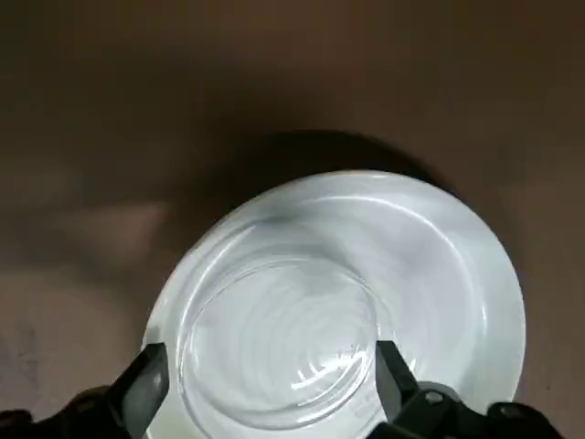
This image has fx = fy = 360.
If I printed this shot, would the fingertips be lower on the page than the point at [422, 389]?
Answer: No
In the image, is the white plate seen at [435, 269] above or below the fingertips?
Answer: Above
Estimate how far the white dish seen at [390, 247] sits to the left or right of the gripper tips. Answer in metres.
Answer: Right: 0.056 meters
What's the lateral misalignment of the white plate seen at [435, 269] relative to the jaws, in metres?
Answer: Right: 0.080 meters
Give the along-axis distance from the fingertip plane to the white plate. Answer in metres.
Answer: Roughly 0.026 meters
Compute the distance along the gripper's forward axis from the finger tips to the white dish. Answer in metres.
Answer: Roughly 0.021 meters
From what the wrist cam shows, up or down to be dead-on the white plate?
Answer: Up
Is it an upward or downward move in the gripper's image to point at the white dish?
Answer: Up
